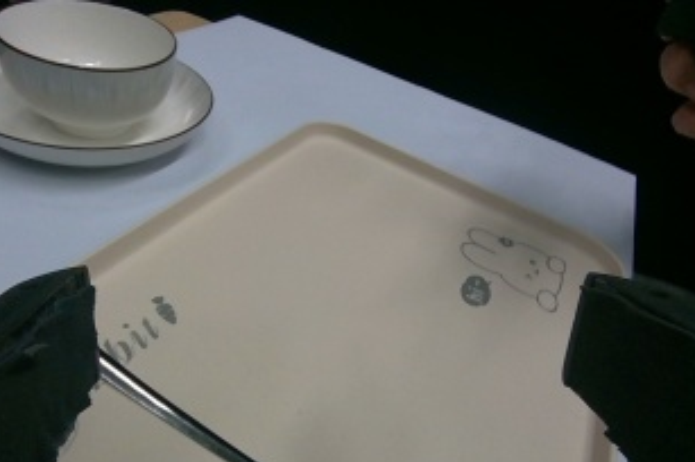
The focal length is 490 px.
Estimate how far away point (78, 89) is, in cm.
29.1
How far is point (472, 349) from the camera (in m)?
0.28
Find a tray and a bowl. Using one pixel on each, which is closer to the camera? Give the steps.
Tray: at (336, 302), depth ≈ 28.2 cm
Bowl: at (82, 50), depth ≈ 36.0 cm
Comparison: 28.2 < 36.0
Answer: tray
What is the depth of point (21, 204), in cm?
29.4
